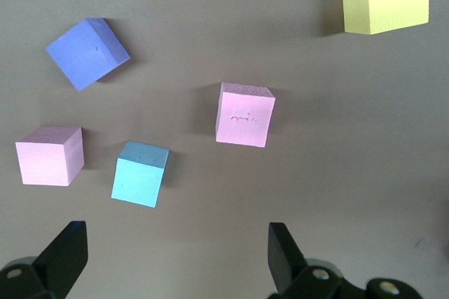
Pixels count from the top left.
If a robot misplaced the small pink matte foam cube at x=49, y=152 onto the yellow block at x=386, y=1's location, which direction in the image fixes it, left or right?
left
Would the small pink matte foam cube at x=49, y=152 be cut away before the middle if you cropped the photo bit by bit from its right side?
no
If this photo were flipped top-to-bottom, would the yellow block at x=386, y=1 appear to the left or right of the purple block at x=88, y=52?
right
When pixel columns are numbered from the right, which object has the smaller column index, the pink block at x=246, y=106 or the purple block at x=88, y=52?
the pink block
